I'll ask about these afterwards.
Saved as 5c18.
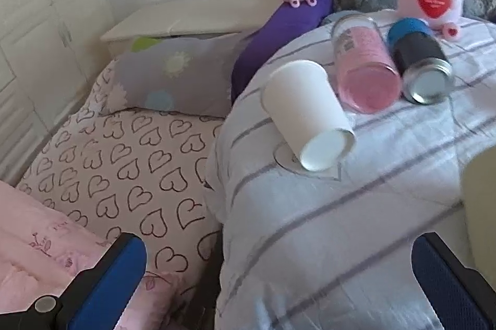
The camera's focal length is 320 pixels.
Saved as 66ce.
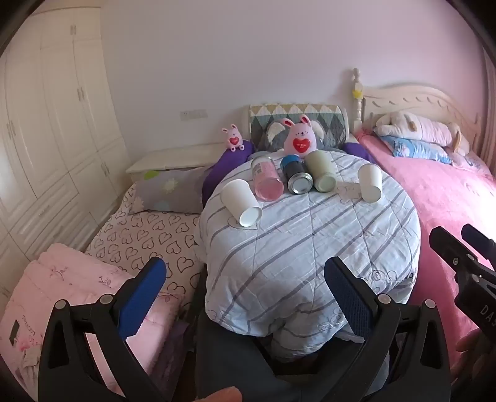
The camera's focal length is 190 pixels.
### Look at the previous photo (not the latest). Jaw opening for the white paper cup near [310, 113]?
6.0 cm.

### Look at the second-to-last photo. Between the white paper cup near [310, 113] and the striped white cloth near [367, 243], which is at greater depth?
The white paper cup.

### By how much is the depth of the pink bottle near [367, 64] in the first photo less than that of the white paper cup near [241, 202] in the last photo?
7.5 cm.

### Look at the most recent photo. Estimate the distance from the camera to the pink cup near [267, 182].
43.3 cm.

